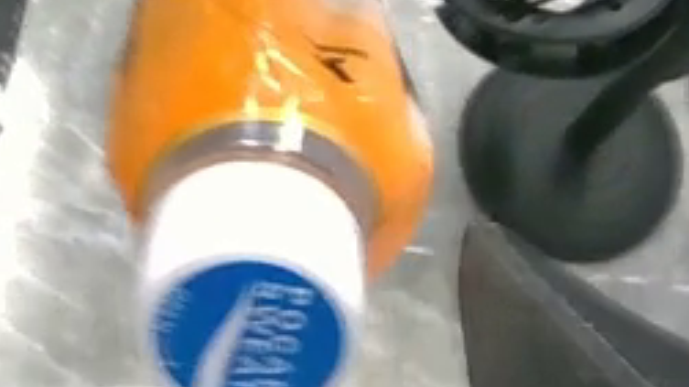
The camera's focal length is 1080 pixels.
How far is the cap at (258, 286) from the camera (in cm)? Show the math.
Real size ≈ 2.9 cm
Edges: (138, 286), (363, 286)
Size in pixels = 363 - 138 = 225 px
Distance = focal length × real size / size in pixels = 1080 × 2.9 / 225 = 13.9 cm
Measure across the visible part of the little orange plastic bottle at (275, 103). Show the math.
Real size ≈ 4.7 cm
Edges: (109, 138), (405, 76)
Size in pixels = √((405 - 109)² + (138 - 76)²) = 302 px
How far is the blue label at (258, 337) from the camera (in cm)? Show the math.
Real size ≈ 2.4 cm
Edges: (152, 337), (344, 337)
Size in pixels = 344 - 152 = 192 px
Distance = focal length × real size / size in pixels = 1080 × 2.4 / 192 = 13.5 cm
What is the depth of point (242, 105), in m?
0.155
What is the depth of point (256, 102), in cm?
15.5
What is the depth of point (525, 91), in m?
0.529
